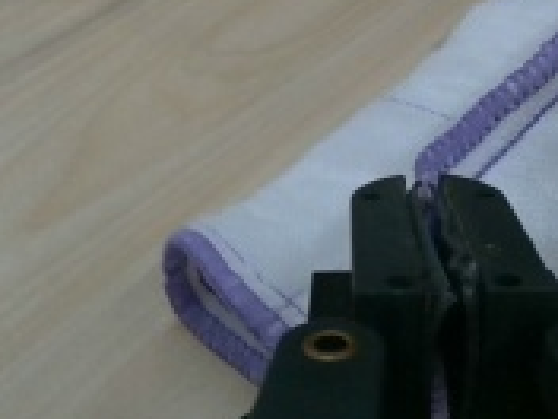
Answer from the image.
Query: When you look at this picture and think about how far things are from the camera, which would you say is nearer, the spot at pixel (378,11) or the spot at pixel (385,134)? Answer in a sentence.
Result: Depth-wise, of the spot at pixel (378,11) and the spot at pixel (385,134), the nearer is the spot at pixel (385,134).
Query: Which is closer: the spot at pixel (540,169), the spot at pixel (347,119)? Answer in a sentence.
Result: Of the two, the spot at pixel (540,169) and the spot at pixel (347,119), the one nearest the camera is the spot at pixel (540,169).
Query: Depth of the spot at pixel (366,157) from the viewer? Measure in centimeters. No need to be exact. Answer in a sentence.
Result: The spot at pixel (366,157) lies at roughly 19 cm from the camera.
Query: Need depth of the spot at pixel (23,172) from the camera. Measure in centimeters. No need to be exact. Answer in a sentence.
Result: Measured from the camera, the spot at pixel (23,172) is 21 cm away.
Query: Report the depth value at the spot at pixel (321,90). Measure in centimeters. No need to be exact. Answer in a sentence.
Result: The spot at pixel (321,90) sits 23 cm from the camera.
